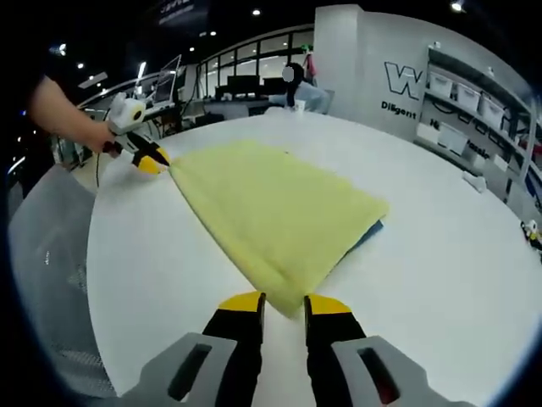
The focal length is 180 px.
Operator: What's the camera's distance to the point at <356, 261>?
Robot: 16.7 cm from the camera.
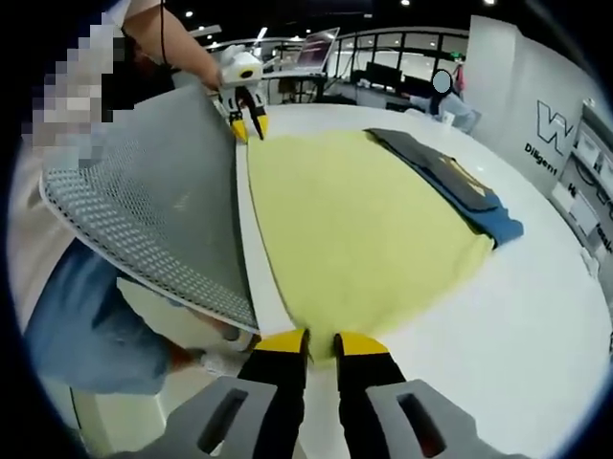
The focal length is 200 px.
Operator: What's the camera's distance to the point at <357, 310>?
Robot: 13.3 cm from the camera.
